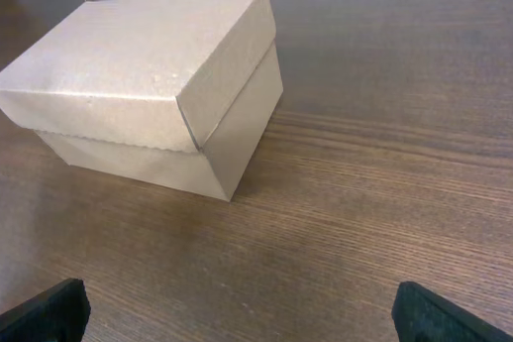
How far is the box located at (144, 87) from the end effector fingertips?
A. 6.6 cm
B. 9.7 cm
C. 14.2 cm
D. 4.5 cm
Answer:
C
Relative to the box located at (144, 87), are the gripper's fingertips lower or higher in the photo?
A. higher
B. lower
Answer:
B
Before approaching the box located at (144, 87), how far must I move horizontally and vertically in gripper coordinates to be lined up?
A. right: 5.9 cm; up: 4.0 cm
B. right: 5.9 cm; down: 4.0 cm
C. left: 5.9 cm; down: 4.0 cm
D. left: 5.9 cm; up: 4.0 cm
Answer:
D
